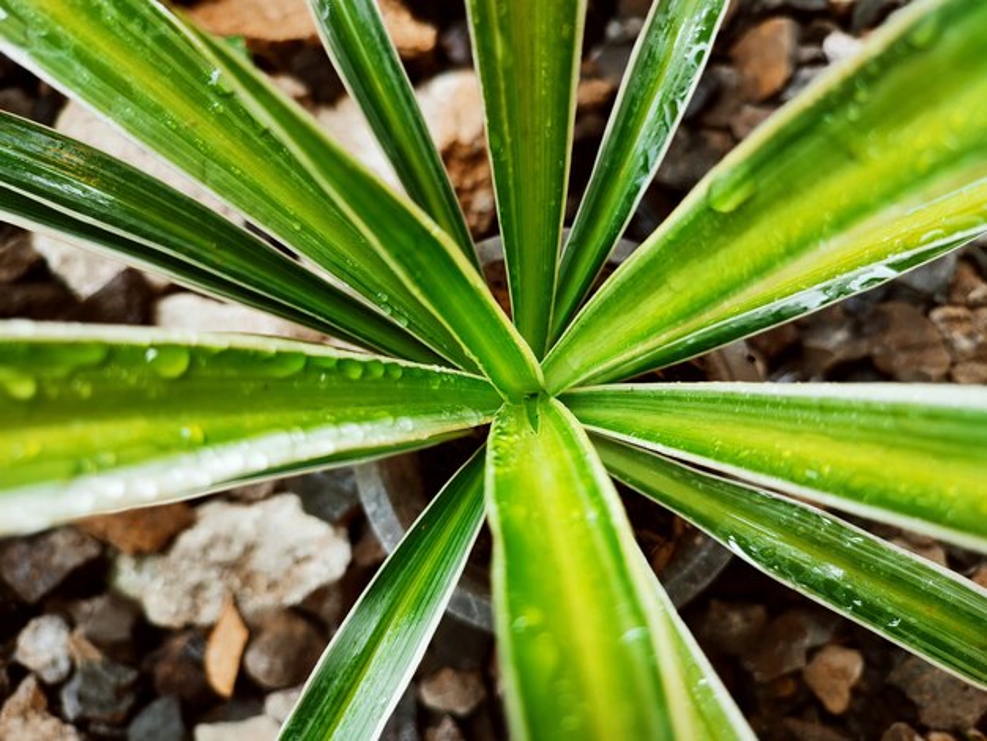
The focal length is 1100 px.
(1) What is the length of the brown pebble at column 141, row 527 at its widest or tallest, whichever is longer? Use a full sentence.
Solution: Judging from the image, the brown pebble at column 141, row 527 is about 2.7 cm long.
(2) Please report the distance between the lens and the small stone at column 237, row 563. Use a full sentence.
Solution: Measured from the camera, the small stone at column 237, row 563 is 27.4 cm away.
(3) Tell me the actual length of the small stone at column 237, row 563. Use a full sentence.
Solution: In real life, the small stone at column 237, row 563 is about 5.6 cm long.
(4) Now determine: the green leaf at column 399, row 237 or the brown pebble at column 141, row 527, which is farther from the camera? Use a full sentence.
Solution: Given the green leaf at column 399, row 237 and the brown pebble at column 141, row 527, the farther one from the lens is the brown pebble.
